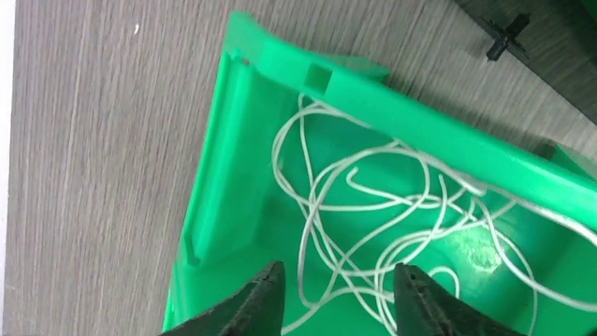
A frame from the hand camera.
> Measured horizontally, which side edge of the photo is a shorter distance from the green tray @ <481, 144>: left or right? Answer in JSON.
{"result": "right"}
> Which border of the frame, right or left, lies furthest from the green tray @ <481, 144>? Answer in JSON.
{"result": "left"}
